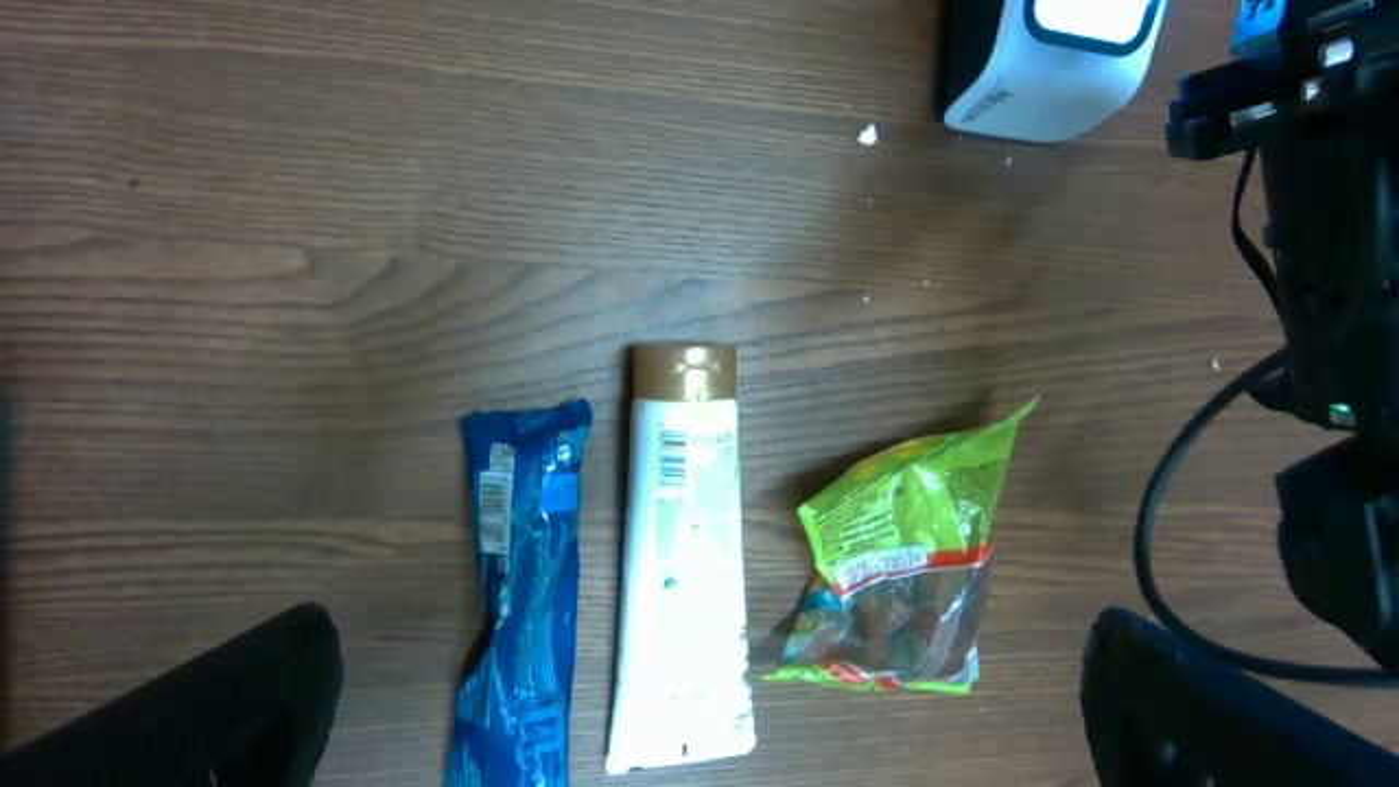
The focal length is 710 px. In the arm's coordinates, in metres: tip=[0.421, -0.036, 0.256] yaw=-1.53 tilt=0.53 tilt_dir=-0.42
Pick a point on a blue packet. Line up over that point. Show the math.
Blue packet: pixel (527, 444)
Going straight down, the gripper lands at: (571, 476)
Offset right in the picture ≈ -0.018 m
Offset up in the picture ≈ 0.015 m
Picture right, in the arm's axes = (cos(yaw), sin(yaw)) = (cos(-1.53), sin(-1.53)) = (0.041, -0.999)
Picture up, in the arm's axes = (-sin(yaw), cos(yaw)) = (0.999, 0.041)
Move = offset right × picture right + offset up × picture up = -0.018 × (0.041, -0.999) + 0.015 × (0.999, 0.041) = (0.014, 0.019) m
Goal = tip + move = (0.421, -0.036) + (0.014, 0.019) = (0.435, -0.017) m
Length of the move = √(0.014² + 0.019²) = 0.024 m
Lined up to begin with (within 0.02 m)? 0.024 ≥ 0.02, so no
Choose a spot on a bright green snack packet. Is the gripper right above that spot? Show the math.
Bright green snack packet: pixel (897, 523)
Going straight down, the gripper lands at: (571, 476)
Offset right in the picture ≈ 0.161 m
Offset up in the picture ≈ -0.026 m
Picture right, in the arm's axes = (cos(yaw), sin(yaw)) = (cos(-1.53), sin(-1.53)) = (0.041, -0.999)
Picture up, in the arm's axes = (-sin(yaw), cos(yaw)) = (0.999, 0.041)
Move = offset right × picture right + offset up × picture up = 0.161 × (0.041, -0.999) + (-0.026) × (0.999, 0.041) = (-0.019, -0.162) m
Goal = tip + move = (0.421, -0.036) + (-0.019, -0.162) = (0.402, -0.198) m
Length of the move = √((-0.019)² + (-0.162)²) = 0.163 m
Lined up (within 0.02 m)? 0.163 ≥ 0.02, so no
